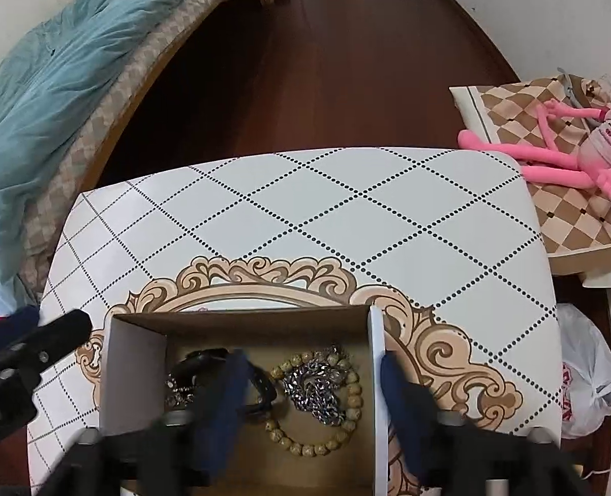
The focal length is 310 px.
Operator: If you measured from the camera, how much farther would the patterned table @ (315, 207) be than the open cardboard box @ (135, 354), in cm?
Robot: 7.1 centimetres
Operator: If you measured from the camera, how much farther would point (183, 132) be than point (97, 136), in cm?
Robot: 57.3 centimetres
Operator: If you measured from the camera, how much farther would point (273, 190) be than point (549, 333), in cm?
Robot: 10.7 centimetres
